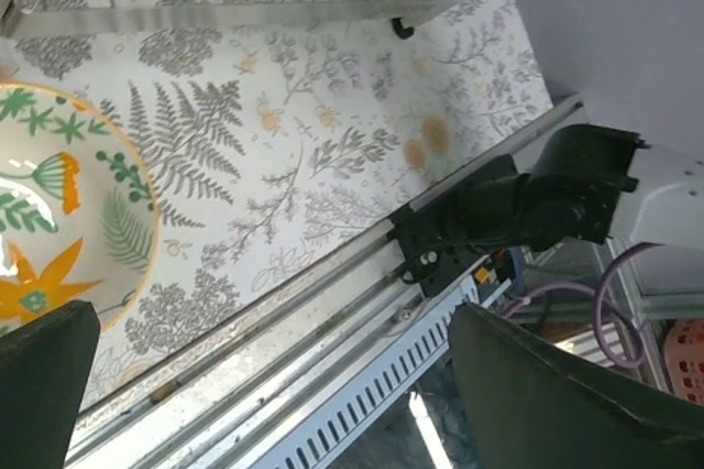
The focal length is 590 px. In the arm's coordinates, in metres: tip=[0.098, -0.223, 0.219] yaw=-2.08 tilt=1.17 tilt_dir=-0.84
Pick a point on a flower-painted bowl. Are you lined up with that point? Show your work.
Flower-painted bowl: pixel (11, 204)
Where the gripper would land if lowered straight down: (35, 332)
Offset right in the picture ≈ -0.022 m
Offset up in the picture ≈ 0.063 m
Picture right, in the arm's axes = (cos(yaw), sin(yaw)) = (cos(-2.08), sin(-2.08)) = (-0.487, -0.873)
Picture up, in the arm's axes = (-sin(yaw), cos(yaw)) = (0.873, -0.487)
Move = offset right · picture right + offset up · picture up = -0.022 · (-0.487, -0.873) + 0.063 · (0.873, -0.487) = (0.066, -0.011) m
New position = tip + move = (0.098, -0.223) + (0.066, -0.011) = (0.164, -0.234) m
Length of the move = √(0.066² + (-0.011)²) = 0.067 m
Lined up (within 0.02 m)? 0.067 ≥ 0.02, so no
